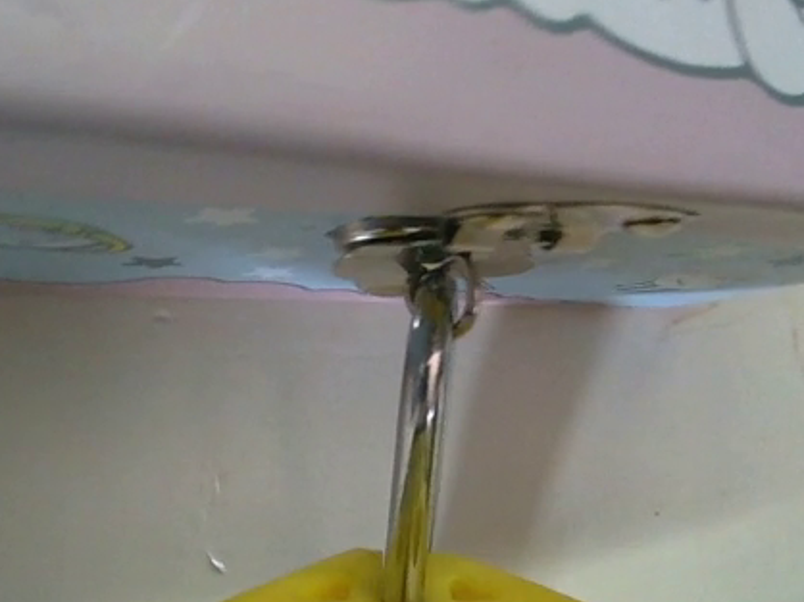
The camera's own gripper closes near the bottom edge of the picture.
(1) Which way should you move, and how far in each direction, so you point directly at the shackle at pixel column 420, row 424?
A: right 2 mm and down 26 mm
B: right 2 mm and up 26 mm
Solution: B
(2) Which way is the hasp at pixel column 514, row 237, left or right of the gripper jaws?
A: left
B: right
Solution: B
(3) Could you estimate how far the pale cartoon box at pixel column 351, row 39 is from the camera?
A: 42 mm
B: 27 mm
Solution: A
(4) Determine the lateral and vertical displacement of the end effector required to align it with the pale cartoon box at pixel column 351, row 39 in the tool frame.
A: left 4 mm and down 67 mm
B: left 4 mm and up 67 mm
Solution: B
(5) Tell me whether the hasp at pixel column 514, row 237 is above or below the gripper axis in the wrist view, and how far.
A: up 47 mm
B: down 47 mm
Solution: A
